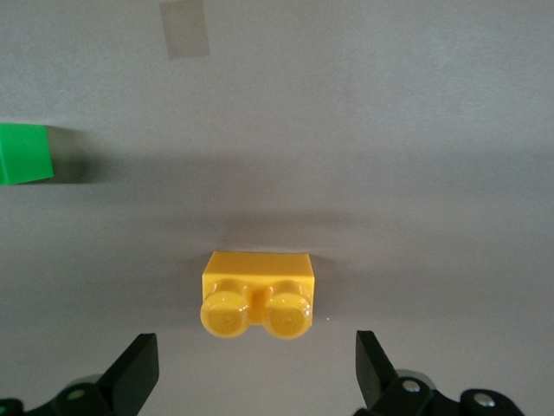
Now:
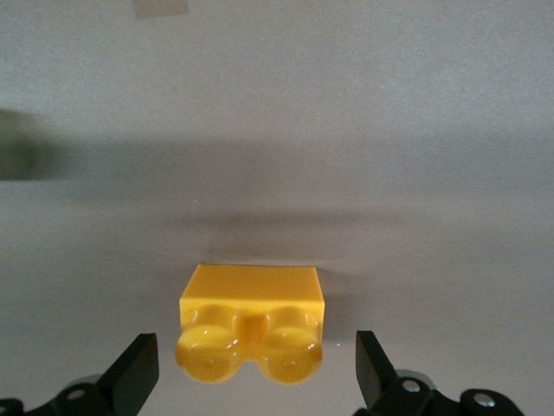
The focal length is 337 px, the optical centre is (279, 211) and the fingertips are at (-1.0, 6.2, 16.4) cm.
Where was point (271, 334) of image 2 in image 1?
[273, 299]
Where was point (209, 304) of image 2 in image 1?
[224, 278]
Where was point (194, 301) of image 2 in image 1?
[213, 276]
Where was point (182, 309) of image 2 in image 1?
[204, 282]
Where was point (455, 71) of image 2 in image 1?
[416, 98]
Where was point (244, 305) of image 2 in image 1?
[252, 279]
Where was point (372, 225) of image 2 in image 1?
[354, 220]
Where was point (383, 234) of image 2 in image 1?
[363, 227]
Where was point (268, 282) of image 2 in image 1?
[270, 263]
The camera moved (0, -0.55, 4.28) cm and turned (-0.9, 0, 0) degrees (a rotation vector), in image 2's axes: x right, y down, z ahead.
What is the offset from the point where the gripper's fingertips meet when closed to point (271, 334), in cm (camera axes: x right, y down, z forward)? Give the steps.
Match in image 1: (273, 299)
Lens distortion: small
With the camera's turn undone = (273, 299) rotated by (0.9, 0, 0) degrees = (273, 293)
Shift in y = 293 − 334 = -41 px
Pixels from centre = 293 − 211 = 82 px
Depth = (focal length × move down − pixels from centre × move ahead) ÷ shift = (337 × (-0.55) − 82 × 4.28) ÷ (-41) = (-185.35 − 350.96) ÷ (-41) = -536.31 ÷ (-41) = 13.1 cm
Right of the camera = (x − centre x) × depth ÷ focal length = (271 − 279) × 13.1 ÷ 337 = -0.3 cm
Down from the camera = (y − centre y) × depth ÷ focal length = (334 − 211) × 13.1 ÷ 337 = 4.8 cm
From the fingertips = (right, down, depth) − fingertips = (-0.3, 4.8, 13.1) − (-1.0, 6.2, 16.4) = (0.7, -1.4, -3.3) cm
Between the fingers? maybe
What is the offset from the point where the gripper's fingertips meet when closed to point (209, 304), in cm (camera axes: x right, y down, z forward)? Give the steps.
Match in image 1: (224, 278)
Lens distortion: small
With the camera's turn undone = (224, 278) rotated by (0.9, 0, 0) degrees = (224, 273)
Shift in y = 273 − 304 = -31 px
Pixels from centre = 273 − 211 = 62 px
Depth = (focal length × move down − pixels from centre × move ahead) ÷ shift = (337 × (-0.55) − 62 × 4.28) ÷ (-31) = (-185.35 − 265.36) ÷ (-31) = -450.71 ÷ (-31) = 14.5 cm
Right of the camera = (x − centre x) × depth ÷ focal length = (209 − 279) × 14.5 ÷ 337 = -3.0 cm
Down from the camera = (y − centre y) × depth ÷ focal length = (304 − 211) × 14.5 ÷ 337 = 4.0 cm
From the fingertips = (right, down, depth) − fingertips = (-3.0, 4.0, 14.5) − (-1.0, 6.2, 16.4) = (-2.0, -2.2, -1.9) cm
Between the fingers? no
